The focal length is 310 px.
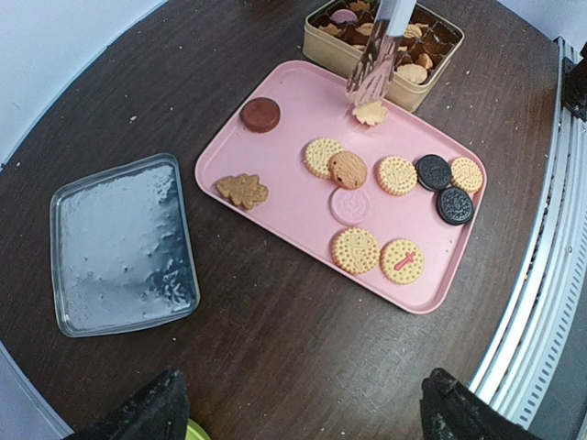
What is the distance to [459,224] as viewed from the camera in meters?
0.322

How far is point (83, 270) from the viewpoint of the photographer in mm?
293

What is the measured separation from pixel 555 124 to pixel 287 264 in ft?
1.711

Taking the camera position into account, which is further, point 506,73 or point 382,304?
point 506,73

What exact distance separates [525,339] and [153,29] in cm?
71.1

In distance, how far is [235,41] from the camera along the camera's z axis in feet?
1.287

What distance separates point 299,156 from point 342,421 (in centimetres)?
28.9

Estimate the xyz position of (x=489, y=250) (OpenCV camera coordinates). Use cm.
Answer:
(22.9, 2.6, 32.8)

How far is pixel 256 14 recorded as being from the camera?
16.24 inches

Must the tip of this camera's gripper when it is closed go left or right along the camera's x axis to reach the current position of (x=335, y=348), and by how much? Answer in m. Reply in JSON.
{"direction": "right", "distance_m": 0.033}

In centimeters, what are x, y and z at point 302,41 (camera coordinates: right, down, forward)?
(0.2, -27.6, 39.7)

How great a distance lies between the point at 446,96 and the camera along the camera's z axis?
15.18 inches

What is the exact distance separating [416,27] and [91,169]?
0.481 meters

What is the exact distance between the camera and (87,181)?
1.051 ft

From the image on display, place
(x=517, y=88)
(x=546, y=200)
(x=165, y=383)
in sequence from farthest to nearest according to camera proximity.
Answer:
1. (x=517, y=88)
2. (x=546, y=200)
3. (x=165, y=383)

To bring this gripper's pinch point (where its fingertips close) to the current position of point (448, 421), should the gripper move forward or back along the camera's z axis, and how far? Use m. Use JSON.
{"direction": "back", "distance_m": 0.022}

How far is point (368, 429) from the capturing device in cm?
27.0

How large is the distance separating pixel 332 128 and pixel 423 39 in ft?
0.655

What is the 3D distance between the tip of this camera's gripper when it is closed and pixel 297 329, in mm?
208

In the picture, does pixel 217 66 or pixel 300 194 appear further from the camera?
pixel 217 66

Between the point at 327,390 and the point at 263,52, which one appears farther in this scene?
the point at 263,52

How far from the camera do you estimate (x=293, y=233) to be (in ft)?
1.040

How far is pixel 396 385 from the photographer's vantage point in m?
0.284

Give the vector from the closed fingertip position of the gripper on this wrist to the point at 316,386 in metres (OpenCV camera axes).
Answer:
(0.015, 0.103, 0.188)

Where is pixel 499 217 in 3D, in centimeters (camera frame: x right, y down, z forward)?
(25.4, -1.5, 34.0)

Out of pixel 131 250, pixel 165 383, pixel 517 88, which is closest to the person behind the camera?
pixel 165 383

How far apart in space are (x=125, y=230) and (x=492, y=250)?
1.415 ft
